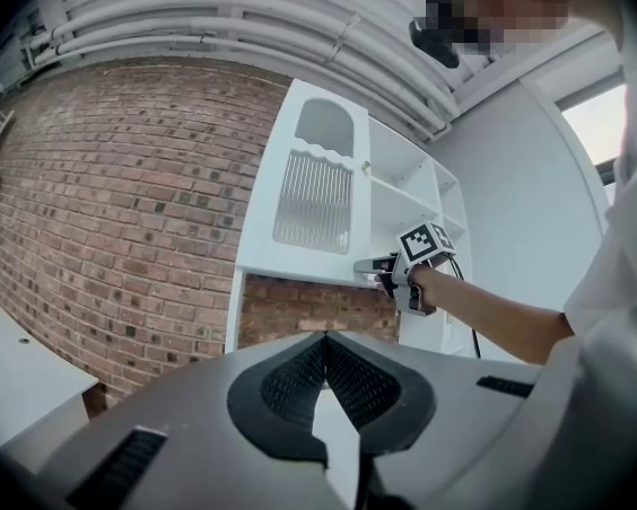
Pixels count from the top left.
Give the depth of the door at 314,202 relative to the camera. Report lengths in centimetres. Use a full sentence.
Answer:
The image puts the door at 314,202 at a depth of 38.3 cm.
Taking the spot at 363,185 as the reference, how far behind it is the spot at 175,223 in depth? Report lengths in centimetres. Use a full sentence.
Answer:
The depth of the spot at 175,223 exceeds that of the spot at 363,185 by 7.6 cm.
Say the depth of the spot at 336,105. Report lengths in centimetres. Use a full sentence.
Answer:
The scene depth at the spot at 336,105 is 46.5 cm.
